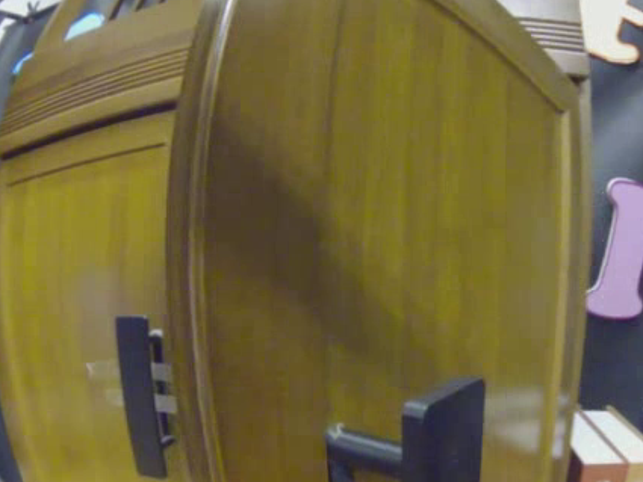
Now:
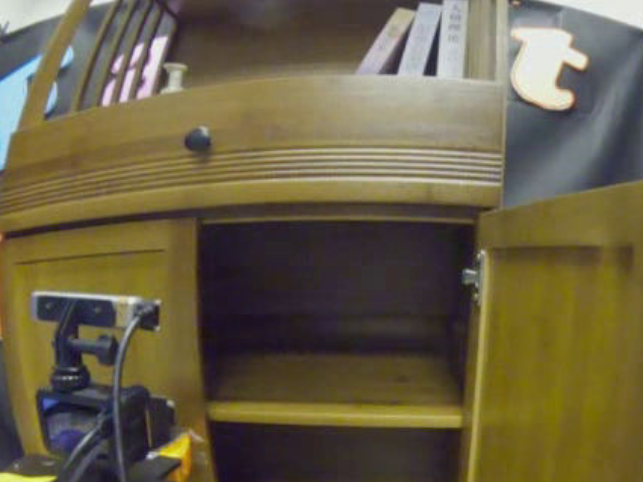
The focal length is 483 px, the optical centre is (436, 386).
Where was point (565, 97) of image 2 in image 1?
[628, 51]
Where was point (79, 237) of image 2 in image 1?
[75, 145]
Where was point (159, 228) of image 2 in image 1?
[161, 122]
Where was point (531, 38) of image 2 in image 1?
out of view
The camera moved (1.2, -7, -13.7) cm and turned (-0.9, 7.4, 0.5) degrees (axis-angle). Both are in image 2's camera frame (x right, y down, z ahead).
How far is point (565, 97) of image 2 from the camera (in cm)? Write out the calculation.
Match in image 1: (628, 51)
Lens distortion: too large to triangulate
Estimated depth ≈ 89.8 cm
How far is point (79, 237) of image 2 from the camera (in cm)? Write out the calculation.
Match in image 1: (75, 145)
Lens distortion: too large to triangulate
Estimated depth ≈ 37.3 cm
